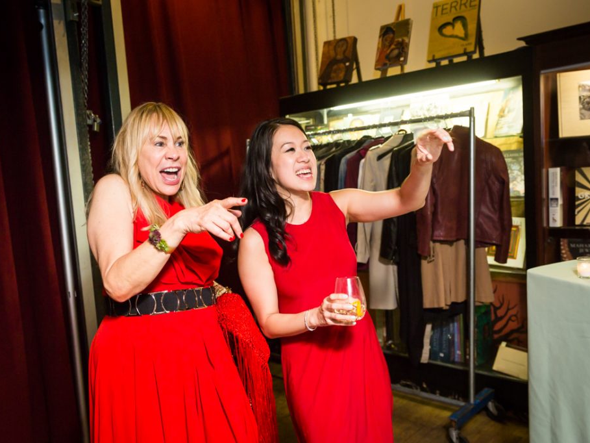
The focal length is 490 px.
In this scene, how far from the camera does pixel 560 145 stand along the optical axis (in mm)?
2757

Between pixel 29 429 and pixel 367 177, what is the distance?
220 cm

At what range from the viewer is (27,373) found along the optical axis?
7.36 ft

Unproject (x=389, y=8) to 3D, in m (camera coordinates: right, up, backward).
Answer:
(0.75, 1.68, -3.91)

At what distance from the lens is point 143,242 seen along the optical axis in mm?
1297

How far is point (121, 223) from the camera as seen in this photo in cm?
134

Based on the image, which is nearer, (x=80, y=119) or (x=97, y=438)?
(x=97, y=438)

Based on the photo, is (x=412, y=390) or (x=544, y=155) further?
(x=412, y=390)

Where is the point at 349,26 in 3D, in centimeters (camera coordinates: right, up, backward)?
(46, 164, -418)

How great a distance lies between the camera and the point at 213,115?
3522 millimetres

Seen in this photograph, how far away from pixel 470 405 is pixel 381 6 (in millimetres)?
2997

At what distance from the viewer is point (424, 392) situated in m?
3.15

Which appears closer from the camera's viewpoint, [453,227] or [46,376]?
[46,376]

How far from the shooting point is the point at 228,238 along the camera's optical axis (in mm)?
1173

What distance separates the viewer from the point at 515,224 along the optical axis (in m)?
3.19

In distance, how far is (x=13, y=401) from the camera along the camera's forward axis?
215 centimetres

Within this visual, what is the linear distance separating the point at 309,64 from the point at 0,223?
113 inches

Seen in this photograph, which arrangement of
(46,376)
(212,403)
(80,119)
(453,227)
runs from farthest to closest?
1. (453,227)
2. (46,376)
3. (80,119)
4. (212,403)

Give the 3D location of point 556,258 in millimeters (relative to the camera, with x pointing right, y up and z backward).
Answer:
(1467, -209, -2798)

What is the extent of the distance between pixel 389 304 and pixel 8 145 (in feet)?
7.31

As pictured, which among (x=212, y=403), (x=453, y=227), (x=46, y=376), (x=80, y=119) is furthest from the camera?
(x=453, y=227)

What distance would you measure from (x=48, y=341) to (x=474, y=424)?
7.56ft

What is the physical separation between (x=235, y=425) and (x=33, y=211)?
1.51m
